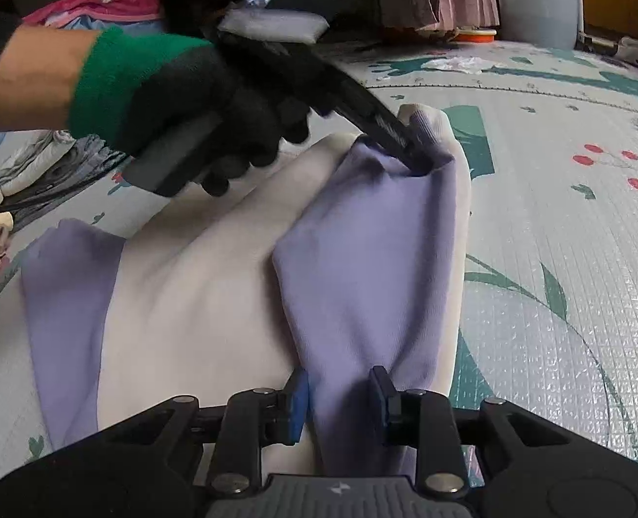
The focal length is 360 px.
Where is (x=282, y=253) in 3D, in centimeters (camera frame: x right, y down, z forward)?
(-2.2, -0.3, 21.5)

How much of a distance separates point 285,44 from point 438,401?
0.17 m

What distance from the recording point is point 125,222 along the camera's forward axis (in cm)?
36.7

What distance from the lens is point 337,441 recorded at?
12.0cm

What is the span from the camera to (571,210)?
0.24 m

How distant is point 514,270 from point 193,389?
0.660 feet

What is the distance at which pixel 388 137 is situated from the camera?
20.8 cm

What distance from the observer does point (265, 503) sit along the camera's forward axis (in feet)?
0.16

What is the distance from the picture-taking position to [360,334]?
151 millimetres

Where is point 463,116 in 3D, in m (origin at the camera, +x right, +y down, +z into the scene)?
(0.177, -0.184, 0.408)

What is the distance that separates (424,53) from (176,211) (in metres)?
0.76

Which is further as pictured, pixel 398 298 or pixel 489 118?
pixel 489 118

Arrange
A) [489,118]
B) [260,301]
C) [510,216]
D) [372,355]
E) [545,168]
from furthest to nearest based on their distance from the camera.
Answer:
[489,118] → [545,168] → [510,216] → [260,301] → [372,355]

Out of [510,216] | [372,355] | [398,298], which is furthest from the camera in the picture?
[510,216]

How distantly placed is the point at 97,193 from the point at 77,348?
33.5 cm

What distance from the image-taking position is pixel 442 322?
0.496 feet

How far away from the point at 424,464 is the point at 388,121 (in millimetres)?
188

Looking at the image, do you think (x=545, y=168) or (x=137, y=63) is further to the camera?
(x=545, y=168)

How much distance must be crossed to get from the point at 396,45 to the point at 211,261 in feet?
3.17

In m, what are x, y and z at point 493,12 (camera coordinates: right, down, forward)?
(0.437, -0.661, 0.709)

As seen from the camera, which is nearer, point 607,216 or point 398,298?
point 398,298

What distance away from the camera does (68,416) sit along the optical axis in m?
0.18

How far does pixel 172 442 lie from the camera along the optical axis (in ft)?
0.21
